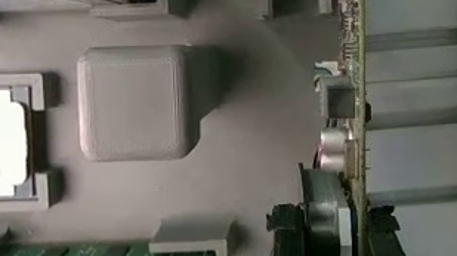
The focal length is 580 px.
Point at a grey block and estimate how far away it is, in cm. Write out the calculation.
Pixel: (145, 96)
Opposite edges: (145, 48), (148, 159)
Apparent span = √((148 - 145)² + (159 - 48)²) = 111 px
Physical span ≈ 2.8 cm
Depth = focal length · physical span / apparent span = 580 · 2.8 / 111 = 14.6 cm
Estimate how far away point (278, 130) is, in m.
0.29
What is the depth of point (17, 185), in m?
0.27
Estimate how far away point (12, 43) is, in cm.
28.6
